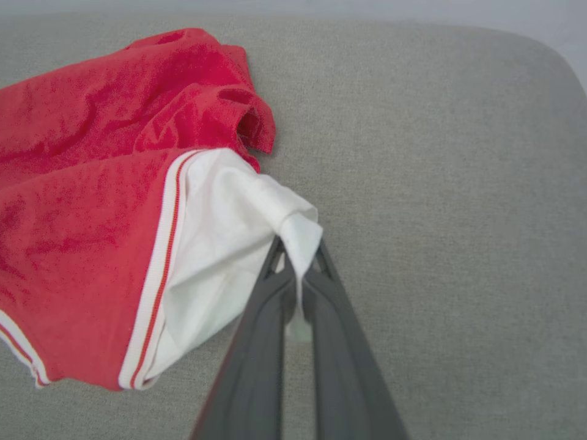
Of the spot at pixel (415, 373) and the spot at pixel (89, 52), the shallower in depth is the spot at pixel (415, 373).
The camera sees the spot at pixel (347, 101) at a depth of 29 cm.
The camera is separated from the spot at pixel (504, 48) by 33 cm.
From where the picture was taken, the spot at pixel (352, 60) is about 31 cm away.
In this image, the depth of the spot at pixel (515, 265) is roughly 23 cm.
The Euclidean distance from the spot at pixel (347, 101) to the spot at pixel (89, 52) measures 30 cm.
